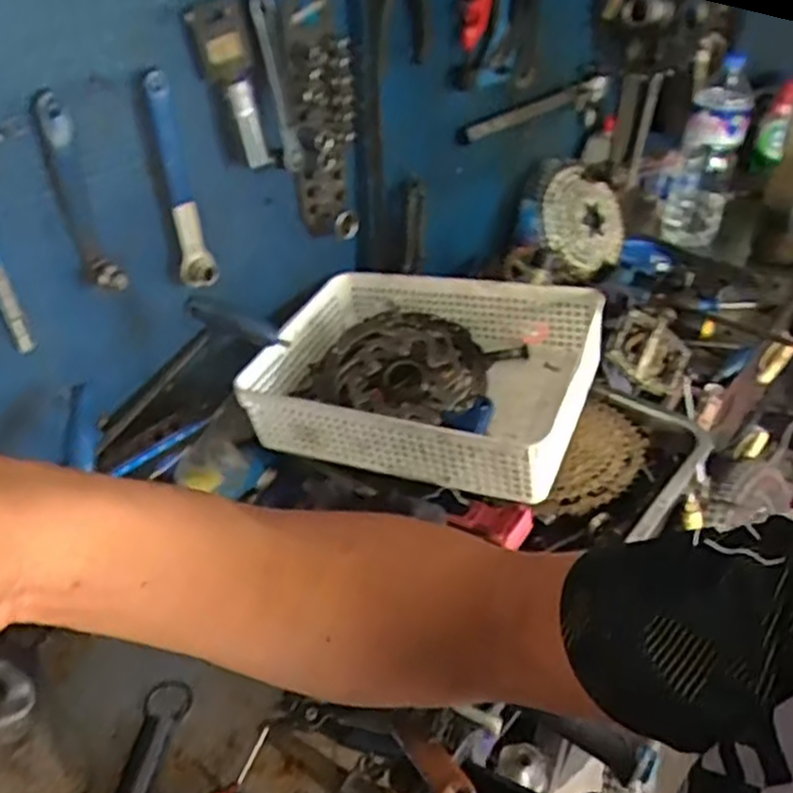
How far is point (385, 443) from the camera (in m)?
0.728
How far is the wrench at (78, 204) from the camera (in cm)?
60.4
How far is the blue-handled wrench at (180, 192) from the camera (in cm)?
66.8
